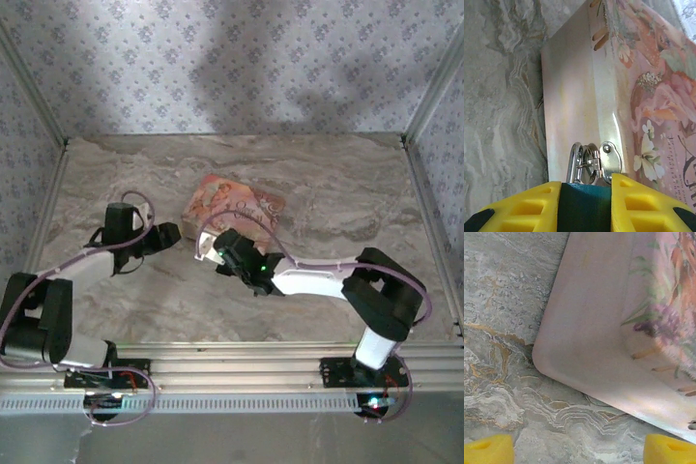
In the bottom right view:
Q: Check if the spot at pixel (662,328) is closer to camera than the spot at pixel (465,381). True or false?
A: True
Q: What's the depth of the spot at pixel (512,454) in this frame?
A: Approximately 94 millimetres
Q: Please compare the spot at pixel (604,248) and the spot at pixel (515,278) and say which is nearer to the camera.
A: The spot at pixel (604,248)
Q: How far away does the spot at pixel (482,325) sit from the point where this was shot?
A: Approximately 146 millimetres
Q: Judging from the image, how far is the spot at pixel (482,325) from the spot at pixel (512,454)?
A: Approximately 82 millimetres
